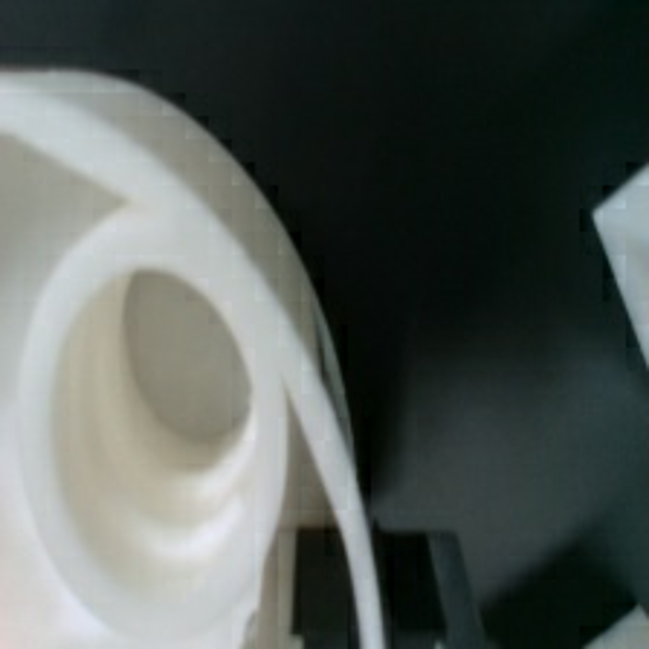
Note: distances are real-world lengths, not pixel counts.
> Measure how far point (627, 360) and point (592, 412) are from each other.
The segment joining point (627, 360) and point (592, 412) has a length of 0.9 cm.
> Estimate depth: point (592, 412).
From the lens, point (592, 412) is about 9.8 cm away.
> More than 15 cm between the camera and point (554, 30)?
no
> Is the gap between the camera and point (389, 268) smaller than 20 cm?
yes
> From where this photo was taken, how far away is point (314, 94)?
The distance from the camera to point (314, 94) comes out to 8.1 cm.
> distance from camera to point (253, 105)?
Along the camera's viewing axis, point (253, 105) is 8.0 cm out.
